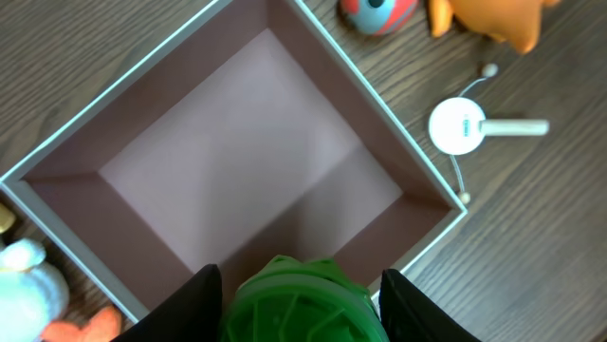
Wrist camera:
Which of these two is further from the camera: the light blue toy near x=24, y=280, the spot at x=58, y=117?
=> the spot at x=58, y=117
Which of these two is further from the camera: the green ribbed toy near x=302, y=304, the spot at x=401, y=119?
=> the spot at x=401, y=119
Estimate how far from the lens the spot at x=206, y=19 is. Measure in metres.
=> about 0.169m
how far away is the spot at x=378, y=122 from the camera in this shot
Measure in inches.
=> about 7.6in
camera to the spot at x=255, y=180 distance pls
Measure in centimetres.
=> about 26.4cm
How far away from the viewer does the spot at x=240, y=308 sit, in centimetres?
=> about 7.8cm
